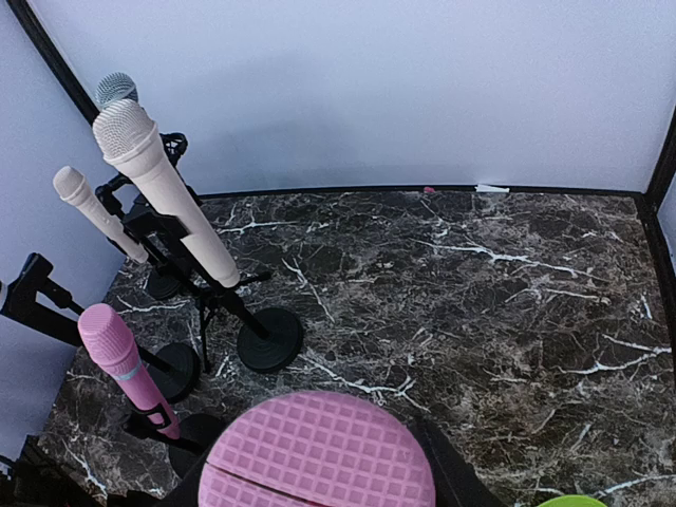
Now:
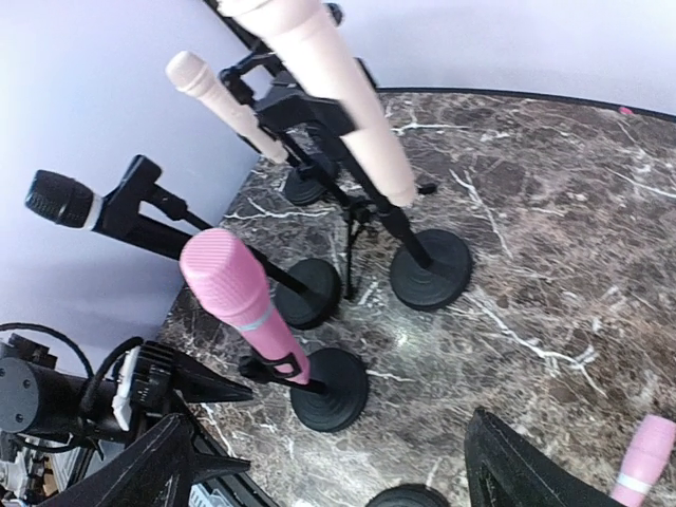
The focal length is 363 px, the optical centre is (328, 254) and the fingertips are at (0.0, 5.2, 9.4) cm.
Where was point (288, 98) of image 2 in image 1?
[145, 214]
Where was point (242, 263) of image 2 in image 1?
[118, 325]
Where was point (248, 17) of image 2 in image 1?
[119, 166]
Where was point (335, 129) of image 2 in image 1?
[175, 235]
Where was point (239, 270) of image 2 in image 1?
[116, 330]
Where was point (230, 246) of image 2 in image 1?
[110, 314]
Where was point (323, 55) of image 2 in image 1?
[165, 187]
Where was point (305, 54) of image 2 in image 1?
[154, 187]
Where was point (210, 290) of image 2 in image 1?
[98, 344]
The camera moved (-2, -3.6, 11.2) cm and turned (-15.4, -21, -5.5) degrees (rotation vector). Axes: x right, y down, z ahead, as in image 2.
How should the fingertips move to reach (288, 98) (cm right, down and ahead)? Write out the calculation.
In image 1: (145, 214)
Lens distortion: too large to triangulate
Depth ≈ 21.5 cm
Right of the camera ≈ -2.5 cm
Down from the camera ≈ -9.9 cm
From the fingertips = (right, down, depth) - fingertips = (-2.5, -9.9, 21.5) - (0.0, 5.2, 9.4) = (-2.5, -15.1, 12.1) cm
Between the fingers? no
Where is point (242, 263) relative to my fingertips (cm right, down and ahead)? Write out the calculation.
In image 1: (118, 325)
Lens distortion: too large to triangulate
Depth ≈ 20.4 cm
Right of the camera = (x - centre x) * depth / focal length = (242 - 328) * 20.4 / 363 = -4.8 cm
Down from the camera = (y - centre y) * depth / focal length = (263 - 254) * 20.4 / 363 = 0.5 cm
From the fingertips = (right, down, depth) - fingertips = (-4.8, 0.5, 20.4) - (0.0, 5.2, 9.4) = (-4.8, -4.7, 11.0) cm
Between the fingers? no
